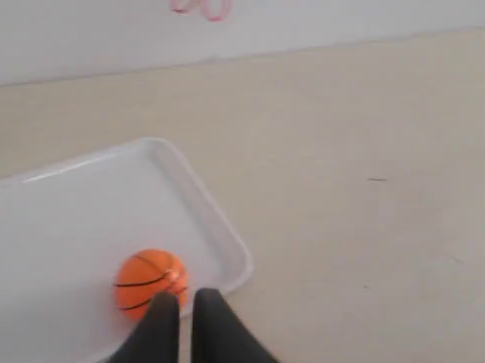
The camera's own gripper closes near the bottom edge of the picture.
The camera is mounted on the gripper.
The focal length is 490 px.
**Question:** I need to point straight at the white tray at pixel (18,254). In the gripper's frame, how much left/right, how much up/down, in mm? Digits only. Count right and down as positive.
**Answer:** -147, 109

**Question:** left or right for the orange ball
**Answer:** left

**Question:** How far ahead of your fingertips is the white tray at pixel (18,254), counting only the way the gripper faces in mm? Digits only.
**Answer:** 290

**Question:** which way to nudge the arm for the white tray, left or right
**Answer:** left

